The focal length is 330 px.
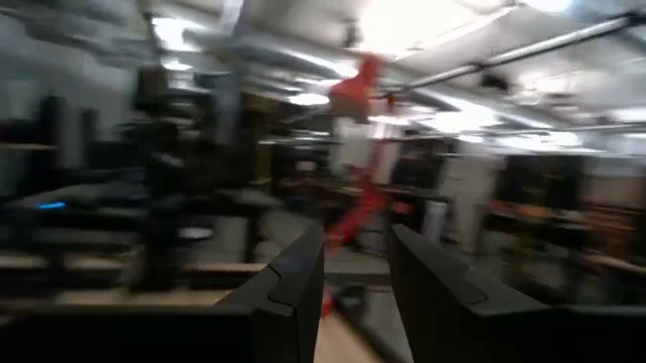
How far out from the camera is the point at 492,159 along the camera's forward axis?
106.62 inches

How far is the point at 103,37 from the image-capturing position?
2.495 meters

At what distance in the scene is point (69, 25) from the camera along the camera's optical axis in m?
2.386

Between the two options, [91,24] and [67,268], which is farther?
[91,24]

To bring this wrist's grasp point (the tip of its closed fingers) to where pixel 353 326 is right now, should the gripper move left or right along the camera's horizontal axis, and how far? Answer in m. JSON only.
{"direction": "right", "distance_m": 0.046}

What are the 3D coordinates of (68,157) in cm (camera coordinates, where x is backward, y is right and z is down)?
(-245.3, -193.1, -19.2)

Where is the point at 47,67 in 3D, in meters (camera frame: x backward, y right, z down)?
(-2.403, -2.040, -0.858)

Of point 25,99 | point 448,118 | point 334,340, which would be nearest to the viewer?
point 334,340

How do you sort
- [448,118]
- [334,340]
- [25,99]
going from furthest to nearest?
[448,118] → [25,99] → [334,340]

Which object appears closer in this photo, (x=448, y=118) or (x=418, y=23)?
(x=418, y=23)

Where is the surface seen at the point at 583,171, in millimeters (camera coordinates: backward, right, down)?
(-1529, 1217, -53)

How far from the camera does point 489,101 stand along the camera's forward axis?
3110 millimetres

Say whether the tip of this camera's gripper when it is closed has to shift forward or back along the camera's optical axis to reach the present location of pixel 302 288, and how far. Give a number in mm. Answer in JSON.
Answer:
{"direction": "back", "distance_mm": 41}

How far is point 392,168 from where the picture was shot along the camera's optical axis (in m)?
2.994

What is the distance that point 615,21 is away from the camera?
66.64 inches

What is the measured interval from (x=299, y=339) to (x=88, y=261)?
81.2 cm

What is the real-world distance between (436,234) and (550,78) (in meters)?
1.804

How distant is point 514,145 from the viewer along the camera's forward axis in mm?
3220

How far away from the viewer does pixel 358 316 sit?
2.228ft

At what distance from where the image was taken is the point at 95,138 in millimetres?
2598

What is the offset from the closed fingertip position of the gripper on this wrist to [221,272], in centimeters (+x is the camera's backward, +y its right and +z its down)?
(-62.4, -24.1, 18.2)

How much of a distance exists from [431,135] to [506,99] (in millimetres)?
792

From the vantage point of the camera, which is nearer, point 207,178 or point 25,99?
point 207,178

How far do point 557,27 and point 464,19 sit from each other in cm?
63.7

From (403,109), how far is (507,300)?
3.297m

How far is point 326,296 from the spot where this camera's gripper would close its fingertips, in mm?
647

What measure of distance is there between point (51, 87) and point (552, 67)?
398.6 centimetres
